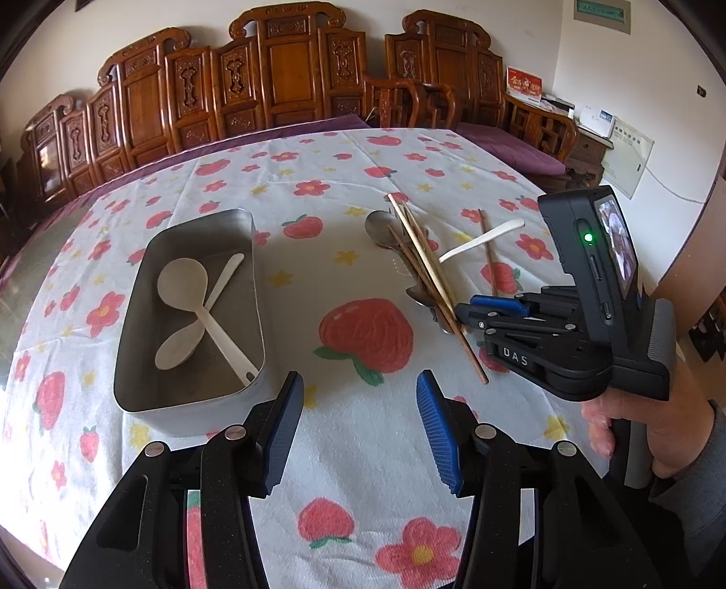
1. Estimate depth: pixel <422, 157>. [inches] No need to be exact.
20 inches.
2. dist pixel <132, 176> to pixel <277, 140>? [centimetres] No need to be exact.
85 centimetres.
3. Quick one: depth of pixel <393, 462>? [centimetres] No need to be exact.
17 centimetres.
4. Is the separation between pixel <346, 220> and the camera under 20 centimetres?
No.
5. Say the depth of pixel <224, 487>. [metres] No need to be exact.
0.05 metres.
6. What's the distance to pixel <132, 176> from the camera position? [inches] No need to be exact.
34 inches.
